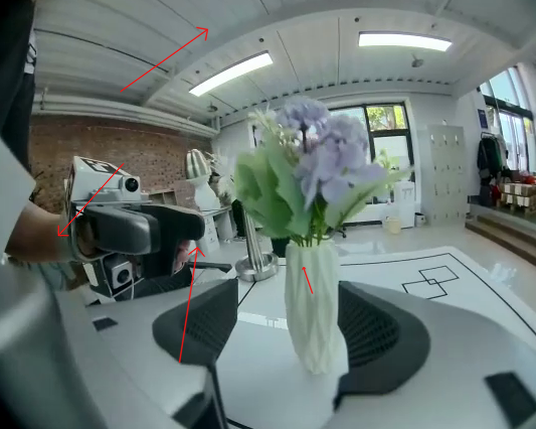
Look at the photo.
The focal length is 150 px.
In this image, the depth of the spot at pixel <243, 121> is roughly 3.22 m.
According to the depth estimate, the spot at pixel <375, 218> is 2.54 m from the camera.
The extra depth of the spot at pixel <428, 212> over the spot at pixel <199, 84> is 0.39 m.
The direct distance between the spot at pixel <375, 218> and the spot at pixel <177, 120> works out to 4.22 m.
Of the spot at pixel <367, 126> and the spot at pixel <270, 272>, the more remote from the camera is the spot at pixel <367, 126>.
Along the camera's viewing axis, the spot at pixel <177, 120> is 2.34 m out.
